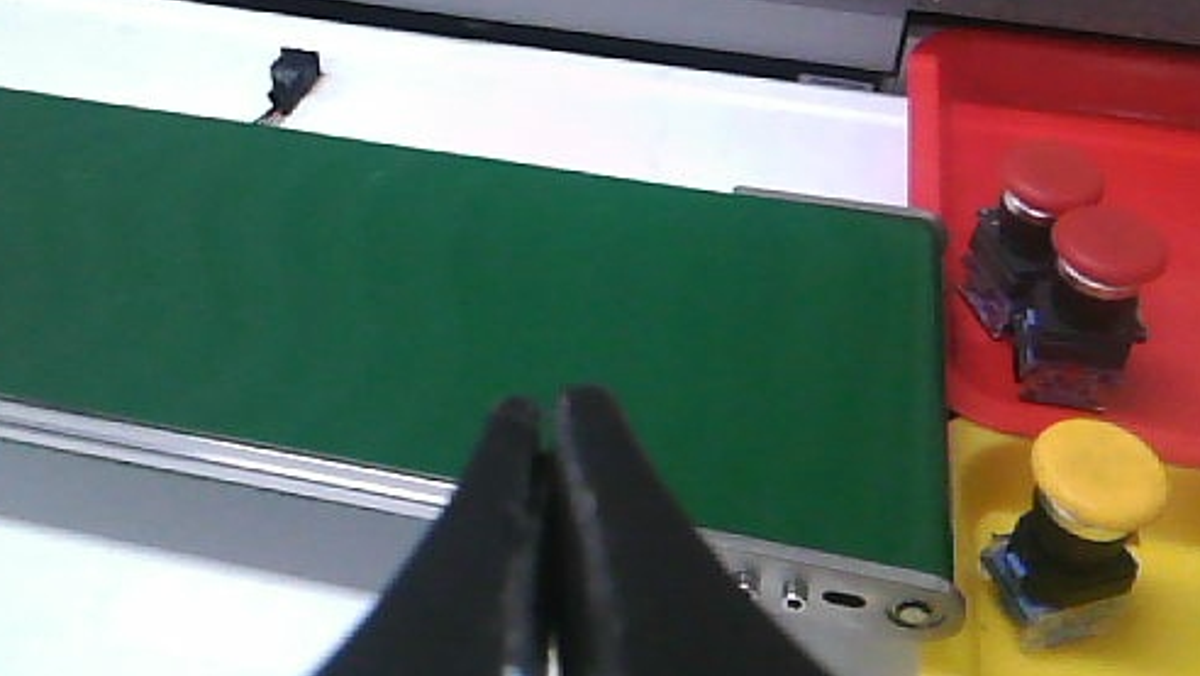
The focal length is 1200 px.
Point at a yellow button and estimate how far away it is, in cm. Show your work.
Location: (1101, 479)
Edge pixels: (1072, 421), (1128, 532)
Apparent size = √((1128 - 1072)² + (532 - 421)²) = 124 px
Real size ≈ 3.5 cm
Distance from the camera = focal length × real size / apparent size = 1200 × 3.5 / 124 = 33.9 cm
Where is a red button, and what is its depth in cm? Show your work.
Location: (1113, 250)
Edge pixels: (1090, 207), (1133, 292)
Apparent size = √((1133 - 1090)² + (292 - 207)²) = 95 px
Real size ≈ 3.4 cm
Distance from the camera = focal length × real size / apparent size = 1200 × 3.4 / 95 = 42.9 cm
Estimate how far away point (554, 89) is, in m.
0.627
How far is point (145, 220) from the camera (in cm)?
45.0
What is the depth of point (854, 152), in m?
0.584
